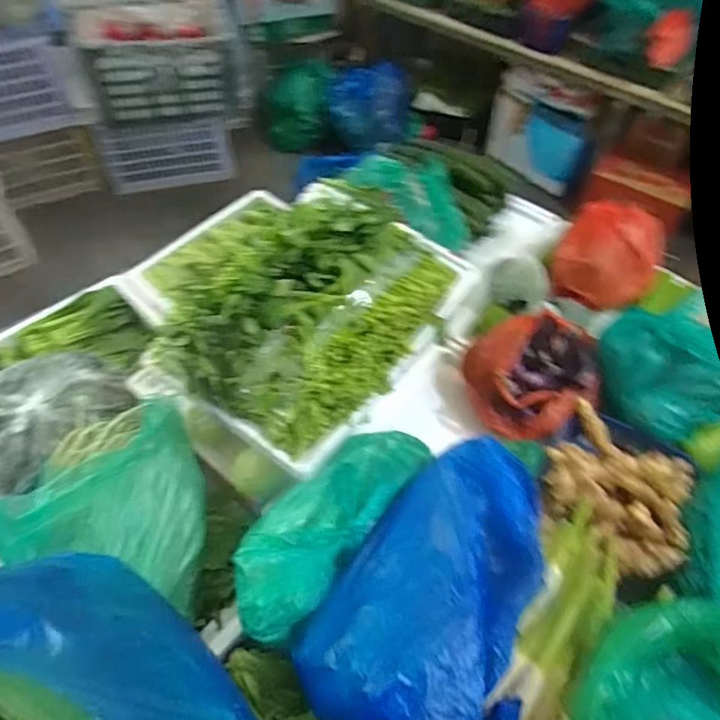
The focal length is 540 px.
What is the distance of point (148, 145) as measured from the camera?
6.531 ft

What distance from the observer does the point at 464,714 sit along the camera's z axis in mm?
666

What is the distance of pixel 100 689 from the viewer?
596 mm

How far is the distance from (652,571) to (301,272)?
0.791 m

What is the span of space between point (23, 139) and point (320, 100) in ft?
3.611

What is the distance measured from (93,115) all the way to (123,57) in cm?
26.8

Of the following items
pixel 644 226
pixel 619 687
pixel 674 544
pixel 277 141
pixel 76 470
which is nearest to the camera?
pixel 619 687

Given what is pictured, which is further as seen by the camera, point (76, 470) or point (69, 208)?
point (69, 208)

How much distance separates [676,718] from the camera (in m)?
0.642

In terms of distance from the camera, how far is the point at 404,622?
73.7cm

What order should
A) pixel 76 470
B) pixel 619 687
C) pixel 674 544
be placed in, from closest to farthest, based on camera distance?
pixel 619 687, pixel 674 544, pixel 76 470

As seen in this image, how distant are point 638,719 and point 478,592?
9.18 inches

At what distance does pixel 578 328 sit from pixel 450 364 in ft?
0.942

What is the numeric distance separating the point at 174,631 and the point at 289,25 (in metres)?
2.349

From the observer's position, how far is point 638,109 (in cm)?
175.4

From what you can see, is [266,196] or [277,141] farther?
[277,141]

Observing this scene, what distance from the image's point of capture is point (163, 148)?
2.011m

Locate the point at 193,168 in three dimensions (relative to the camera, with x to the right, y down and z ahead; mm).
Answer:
(-648, -745, 2088)

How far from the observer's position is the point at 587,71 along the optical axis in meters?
1.766

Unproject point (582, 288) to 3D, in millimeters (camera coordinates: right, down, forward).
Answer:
(542, -175, 1310)

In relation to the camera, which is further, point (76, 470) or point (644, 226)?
point (644, 226)

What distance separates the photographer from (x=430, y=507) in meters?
0.863

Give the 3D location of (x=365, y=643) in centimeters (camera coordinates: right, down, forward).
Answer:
(0.8, 38.8, 73.6)
